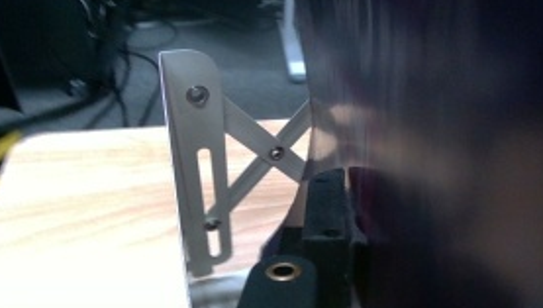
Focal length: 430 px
Ranking the spot at 224,48 and the spot at 104,75 by distance from the camera, which comes out farther?

the spot at 224,48

What is the range offset of the spot at 236,36 behind the spot at 106,161 (m)?

1.42 m

What's the length of the vector from the spot at 104,75 to the spot at 106,161 (m)?

1.19 m

From this vantage point, how far off is the spot at 273,108 (m)?

1.45 m

